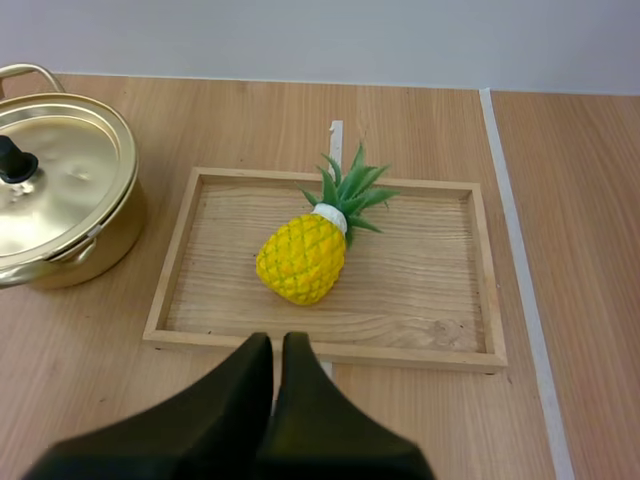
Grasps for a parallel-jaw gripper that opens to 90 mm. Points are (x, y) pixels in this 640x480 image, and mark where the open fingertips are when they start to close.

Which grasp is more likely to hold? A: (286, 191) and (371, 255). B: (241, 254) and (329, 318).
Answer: A

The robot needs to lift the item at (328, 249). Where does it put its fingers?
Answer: [[288, 195], [367, 251]]

